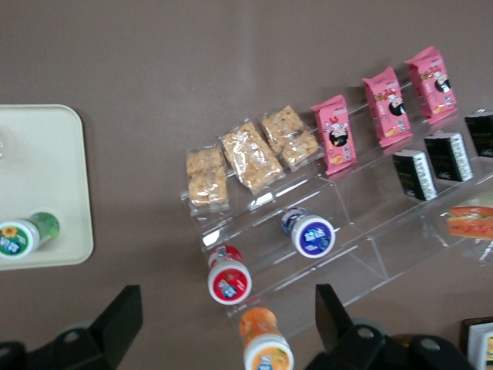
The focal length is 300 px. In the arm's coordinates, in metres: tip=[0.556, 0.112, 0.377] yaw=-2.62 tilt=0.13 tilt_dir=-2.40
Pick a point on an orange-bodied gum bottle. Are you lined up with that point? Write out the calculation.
Orange-bodied gum bottle: pixel (266, 344)
Spot straight below the gripper: (219, 198)
Error right in the image ≈ 0.045 m
Error up in the image ≈ -0.142 m
Image right, in the arm's axes = (cos(yaw), sin(yaw)) = (cos(-2.62), sin(-2.62)) = (-0.867, -0.498)
Image up, in the arm's axes = (-sin(yaw), cos(yaw)) = (0.498, -0.867)
Move = error right × image right + error up × image up = 0.045 × (-0.867, -0.498) + (-0.142) × (0.498, -0.867) = (-0.110, 0.101) m
New position = tip + move = (0.556, 0.112) + (-0.110, 0.101) = (0.446, 0.213) m
Length of the move = √((-0.110)² + 0.101²) = 0.149 m
Lined up (within 0.02 m)? 0.149 ≥ 0.02, so no
